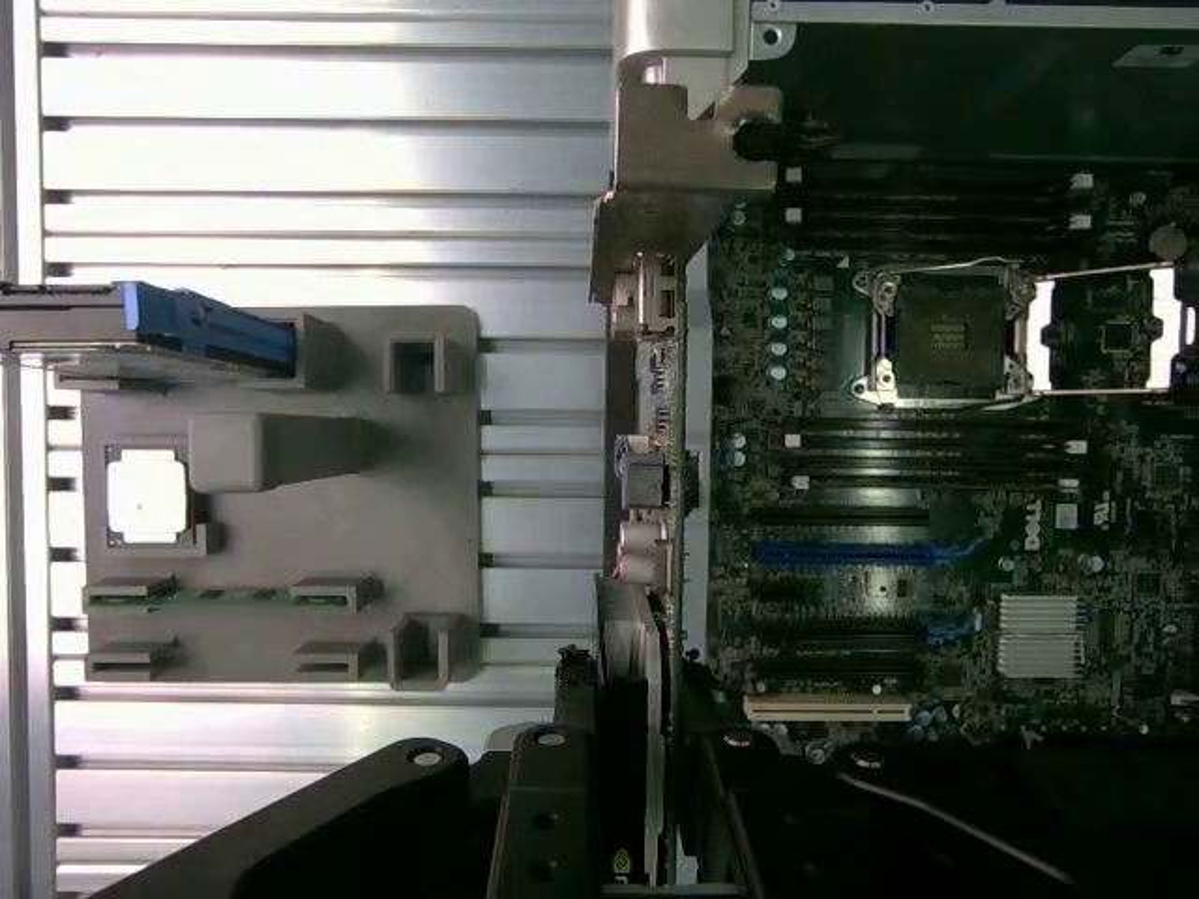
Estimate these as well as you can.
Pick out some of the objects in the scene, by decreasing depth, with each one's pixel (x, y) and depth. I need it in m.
green computer motherboard: [956, 493], 0.390 m
silver heat sink: [1040, 633], 0.389 m

